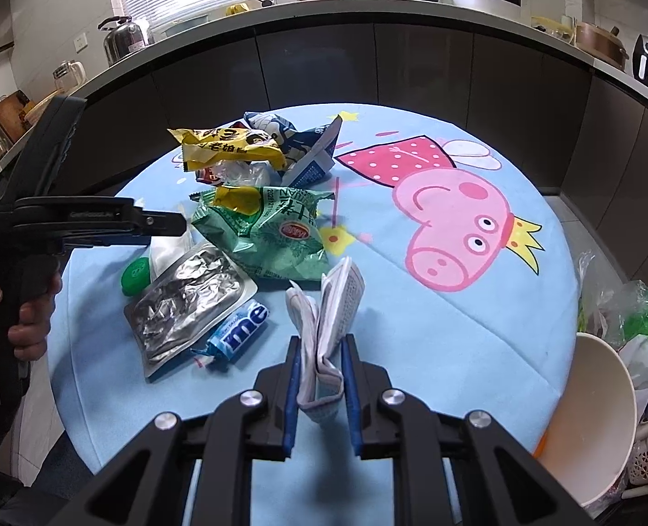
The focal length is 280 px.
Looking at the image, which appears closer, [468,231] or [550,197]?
[468,231]

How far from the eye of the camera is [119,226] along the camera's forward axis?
138mm

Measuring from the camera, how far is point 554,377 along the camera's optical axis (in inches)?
4.56

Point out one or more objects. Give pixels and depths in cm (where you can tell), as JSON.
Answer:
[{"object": "desk", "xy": [483, 335], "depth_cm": 14.4}, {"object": "folded paper", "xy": [328, 320], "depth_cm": 11.8}, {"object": "kitchen counter", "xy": [323, 9]}, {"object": "brown pot", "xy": [598, 43]}, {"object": "kettle", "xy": [122, 39]}]

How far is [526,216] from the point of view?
204mm

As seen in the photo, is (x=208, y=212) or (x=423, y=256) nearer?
(x=208, y=212)

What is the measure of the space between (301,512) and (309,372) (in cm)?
7.5

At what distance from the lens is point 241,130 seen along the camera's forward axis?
0.770ft

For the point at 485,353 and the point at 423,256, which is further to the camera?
the point at 423,256

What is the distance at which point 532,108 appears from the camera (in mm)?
753

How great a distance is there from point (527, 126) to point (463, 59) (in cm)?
41.6

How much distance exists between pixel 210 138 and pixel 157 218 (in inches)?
3.73

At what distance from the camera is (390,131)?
33.4cm

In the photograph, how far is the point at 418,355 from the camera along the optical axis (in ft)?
0.47

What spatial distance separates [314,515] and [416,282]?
0.15 metres

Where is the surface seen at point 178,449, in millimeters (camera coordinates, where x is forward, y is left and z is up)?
(55, 39, -49)

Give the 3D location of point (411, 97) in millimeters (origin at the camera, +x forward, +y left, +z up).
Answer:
(765, -279, 535)

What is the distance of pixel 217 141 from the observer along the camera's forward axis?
22.2 centimetres
